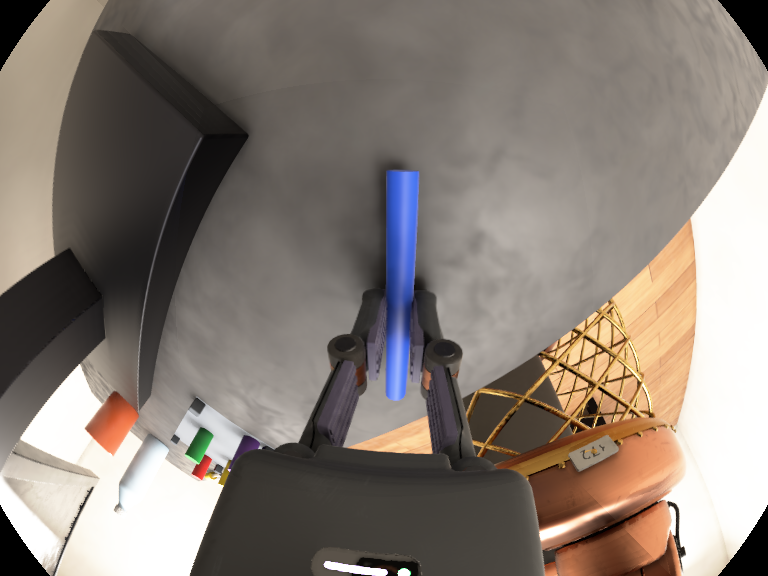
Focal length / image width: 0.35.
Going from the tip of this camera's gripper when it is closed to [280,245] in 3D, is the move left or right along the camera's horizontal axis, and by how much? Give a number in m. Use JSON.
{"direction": "left", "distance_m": 0.067}

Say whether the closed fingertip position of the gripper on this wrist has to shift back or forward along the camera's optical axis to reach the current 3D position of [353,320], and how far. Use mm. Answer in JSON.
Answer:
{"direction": "forward", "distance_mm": 31}

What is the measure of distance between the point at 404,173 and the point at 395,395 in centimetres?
13.4

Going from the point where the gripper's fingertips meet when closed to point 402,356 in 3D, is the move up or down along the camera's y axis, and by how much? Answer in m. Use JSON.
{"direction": "down", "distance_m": 0.021}

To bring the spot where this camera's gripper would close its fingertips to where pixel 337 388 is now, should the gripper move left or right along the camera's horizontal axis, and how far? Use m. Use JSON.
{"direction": "left", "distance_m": 0.023}

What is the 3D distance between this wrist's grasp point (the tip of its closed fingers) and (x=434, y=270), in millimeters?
36

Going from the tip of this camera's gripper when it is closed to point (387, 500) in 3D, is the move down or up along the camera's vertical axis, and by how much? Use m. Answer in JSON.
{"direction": "down", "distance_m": 0.023}

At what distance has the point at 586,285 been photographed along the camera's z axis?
0.14m

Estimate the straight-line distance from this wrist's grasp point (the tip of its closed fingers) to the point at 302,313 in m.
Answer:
0.07

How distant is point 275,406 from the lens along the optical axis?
0.23 metres

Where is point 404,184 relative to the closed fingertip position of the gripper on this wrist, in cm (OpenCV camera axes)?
(0.1, -6.1, -3.2)

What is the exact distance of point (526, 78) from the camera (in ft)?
0.29

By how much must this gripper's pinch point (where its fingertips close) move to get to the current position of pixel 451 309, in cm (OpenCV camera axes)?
(3.3, -0.6, 2.0)

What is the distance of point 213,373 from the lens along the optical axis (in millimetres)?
218

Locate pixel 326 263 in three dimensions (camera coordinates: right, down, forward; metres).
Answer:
(-0.033, -0.014, 0.148)

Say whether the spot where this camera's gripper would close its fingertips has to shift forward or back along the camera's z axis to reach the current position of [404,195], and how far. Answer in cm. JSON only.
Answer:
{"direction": "back", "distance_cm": 3.0}

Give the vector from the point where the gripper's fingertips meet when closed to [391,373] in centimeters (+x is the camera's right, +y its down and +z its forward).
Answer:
(-0.3, 3.4, 2.1)

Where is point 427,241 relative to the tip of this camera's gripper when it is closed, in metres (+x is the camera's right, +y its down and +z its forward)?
(0.016, -0.043, 0.002)
